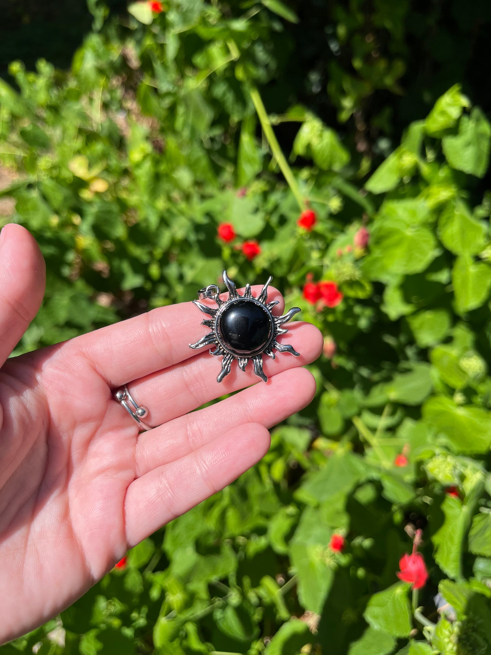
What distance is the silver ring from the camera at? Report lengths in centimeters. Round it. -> About 20 centimeters.
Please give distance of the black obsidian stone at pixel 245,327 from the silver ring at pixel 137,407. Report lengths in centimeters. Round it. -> About 5 centimeters.
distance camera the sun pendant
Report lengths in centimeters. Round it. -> About 19 centimeters.
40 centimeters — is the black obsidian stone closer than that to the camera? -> Yep.
